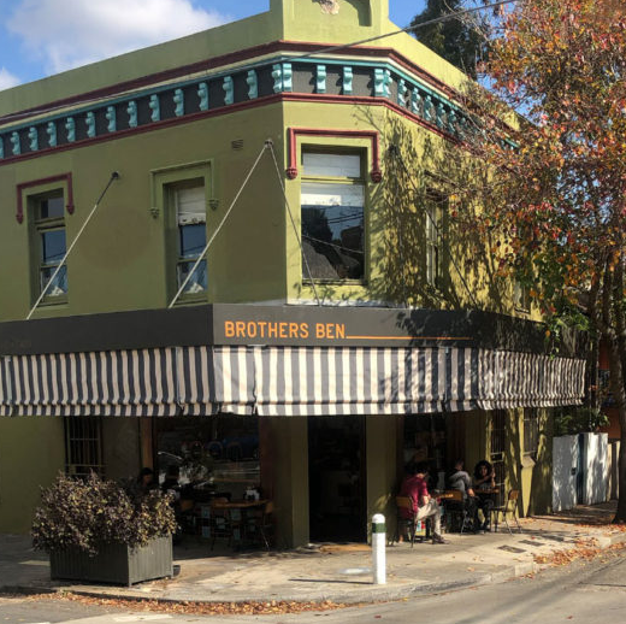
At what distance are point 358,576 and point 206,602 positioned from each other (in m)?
2.28

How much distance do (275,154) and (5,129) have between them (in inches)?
247

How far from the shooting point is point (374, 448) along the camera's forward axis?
15.0 meters

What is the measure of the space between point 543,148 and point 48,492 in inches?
367

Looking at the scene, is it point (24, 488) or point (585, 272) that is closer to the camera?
point (585, 272)

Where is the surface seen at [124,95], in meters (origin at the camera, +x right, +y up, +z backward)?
(-3.31, 3.80, -15.79)

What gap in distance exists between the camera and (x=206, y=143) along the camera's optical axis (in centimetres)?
1504

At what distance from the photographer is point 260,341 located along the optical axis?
40.9 feet

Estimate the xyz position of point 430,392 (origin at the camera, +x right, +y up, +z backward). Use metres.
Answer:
(1.80, -1.23, -13.75)

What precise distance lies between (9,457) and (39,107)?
6867 mm

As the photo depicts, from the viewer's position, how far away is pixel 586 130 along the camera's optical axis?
14.6m

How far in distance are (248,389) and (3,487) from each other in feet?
26.5

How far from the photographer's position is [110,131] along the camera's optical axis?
16121 millimetres

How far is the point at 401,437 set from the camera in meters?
15.5

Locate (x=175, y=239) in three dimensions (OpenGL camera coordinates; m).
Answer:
(-2.39, 1.26, -15.55)

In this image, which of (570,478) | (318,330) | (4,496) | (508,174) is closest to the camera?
(318,330)

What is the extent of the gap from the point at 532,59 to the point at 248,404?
7.93m

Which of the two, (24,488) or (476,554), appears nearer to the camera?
(476,554)

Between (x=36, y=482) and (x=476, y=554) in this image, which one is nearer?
(x=476, y=554)

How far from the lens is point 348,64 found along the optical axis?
14575 mm

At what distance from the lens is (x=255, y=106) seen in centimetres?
1455

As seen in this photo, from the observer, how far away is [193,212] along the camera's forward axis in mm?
15460

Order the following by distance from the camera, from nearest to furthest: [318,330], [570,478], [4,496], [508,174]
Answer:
[318,330], [508,174], [4,496], [570,478]
